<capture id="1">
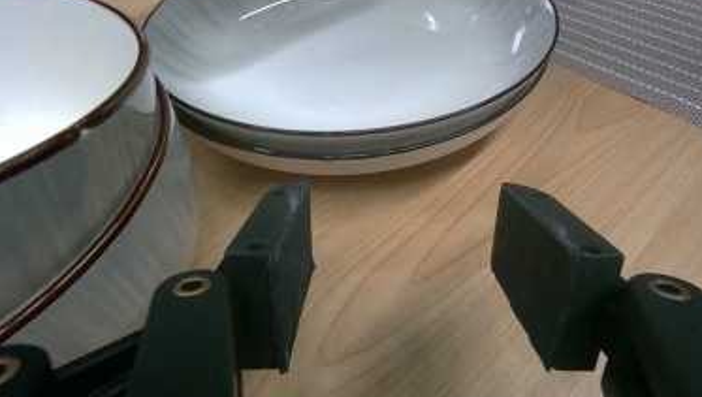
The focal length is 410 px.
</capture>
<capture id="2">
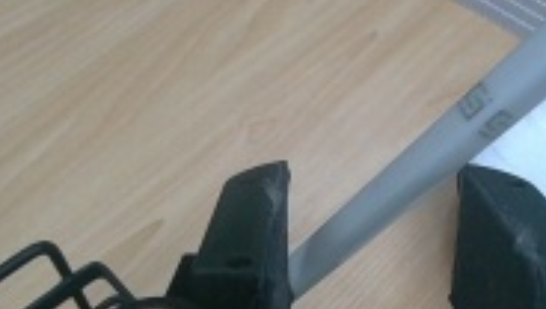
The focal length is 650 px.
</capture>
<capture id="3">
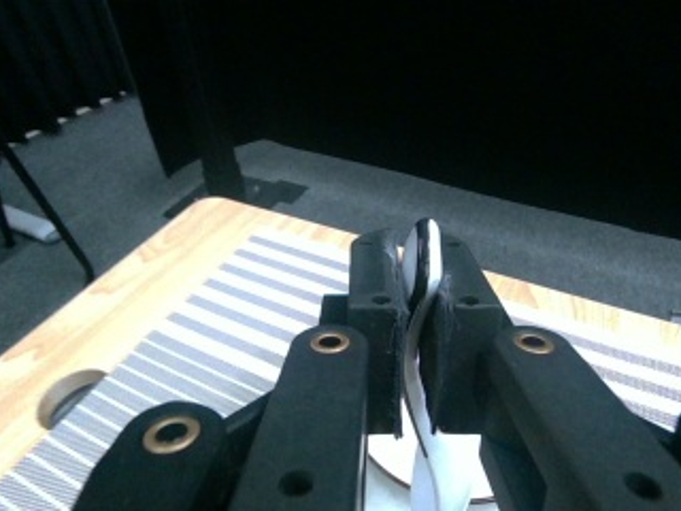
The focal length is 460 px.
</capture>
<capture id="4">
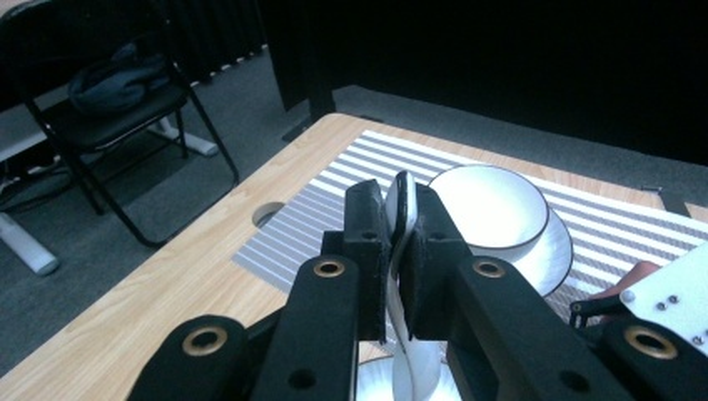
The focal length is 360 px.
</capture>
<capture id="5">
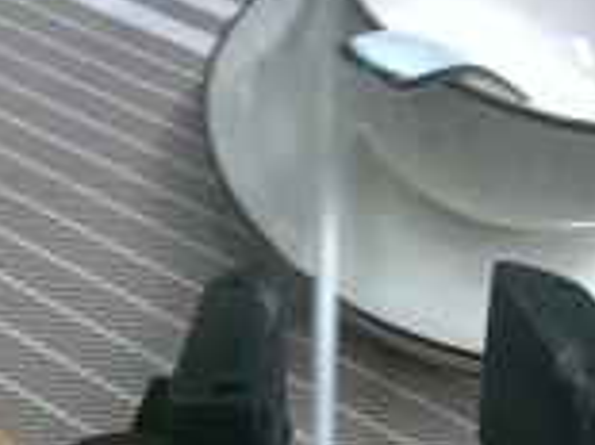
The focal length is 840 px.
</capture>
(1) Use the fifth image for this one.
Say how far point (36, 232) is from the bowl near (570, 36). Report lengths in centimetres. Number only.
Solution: 16.8
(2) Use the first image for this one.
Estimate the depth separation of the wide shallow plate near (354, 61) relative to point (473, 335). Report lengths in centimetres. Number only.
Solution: 8.1
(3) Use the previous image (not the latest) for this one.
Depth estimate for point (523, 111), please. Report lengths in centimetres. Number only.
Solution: 142.3
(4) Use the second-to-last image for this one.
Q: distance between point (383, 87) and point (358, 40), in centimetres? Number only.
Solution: 23.6
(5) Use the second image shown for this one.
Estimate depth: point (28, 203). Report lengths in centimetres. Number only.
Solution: 32.4
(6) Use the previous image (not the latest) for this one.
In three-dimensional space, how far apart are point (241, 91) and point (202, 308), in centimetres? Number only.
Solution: 194.8
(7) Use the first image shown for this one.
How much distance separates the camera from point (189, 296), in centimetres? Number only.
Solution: 6.5
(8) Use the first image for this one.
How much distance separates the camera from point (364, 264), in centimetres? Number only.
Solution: 14.1
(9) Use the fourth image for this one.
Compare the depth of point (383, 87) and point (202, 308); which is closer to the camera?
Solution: point (202, 308)
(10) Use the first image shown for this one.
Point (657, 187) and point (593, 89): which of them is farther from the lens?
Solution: point (593, 89)
